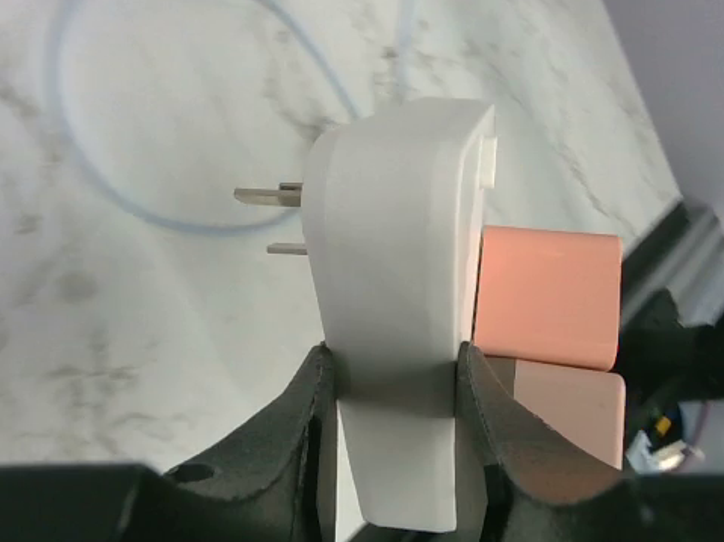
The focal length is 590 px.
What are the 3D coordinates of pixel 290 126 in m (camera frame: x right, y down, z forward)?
(-0.038, -0.079, 0.331)

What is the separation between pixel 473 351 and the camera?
13.6 centimetres

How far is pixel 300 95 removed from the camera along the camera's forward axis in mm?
339

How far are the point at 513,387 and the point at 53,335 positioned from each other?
179mm

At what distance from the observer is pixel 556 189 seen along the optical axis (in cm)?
48.2

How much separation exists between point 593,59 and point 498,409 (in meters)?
0.565

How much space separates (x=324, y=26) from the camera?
1.186 feet

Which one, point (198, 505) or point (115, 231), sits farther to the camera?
point (115, 231)

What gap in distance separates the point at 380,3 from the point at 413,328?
1.090 feet

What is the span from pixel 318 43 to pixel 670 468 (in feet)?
1.472

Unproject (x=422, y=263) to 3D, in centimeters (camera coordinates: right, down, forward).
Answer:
(1.2, -0.1, 11.4)

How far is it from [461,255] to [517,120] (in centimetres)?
38.1

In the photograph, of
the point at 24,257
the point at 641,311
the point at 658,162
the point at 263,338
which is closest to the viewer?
the point at 24,257

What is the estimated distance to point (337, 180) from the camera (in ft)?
0.364

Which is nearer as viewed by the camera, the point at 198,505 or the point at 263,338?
the point at 198,505

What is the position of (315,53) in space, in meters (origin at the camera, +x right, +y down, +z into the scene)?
(-0.027, -0.127, 0.352)

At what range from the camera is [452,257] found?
0.369 ft

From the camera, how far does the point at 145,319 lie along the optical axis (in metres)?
0.262

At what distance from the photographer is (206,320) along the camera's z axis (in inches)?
10.92

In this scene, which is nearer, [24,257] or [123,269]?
[24,257]

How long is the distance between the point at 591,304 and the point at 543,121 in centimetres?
36.3

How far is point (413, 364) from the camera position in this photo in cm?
13.0

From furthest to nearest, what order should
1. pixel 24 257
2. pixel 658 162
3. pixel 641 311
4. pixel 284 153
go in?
pixel 658 162 → pixel 641 311 → pixel 284 153 → pixel 24 257
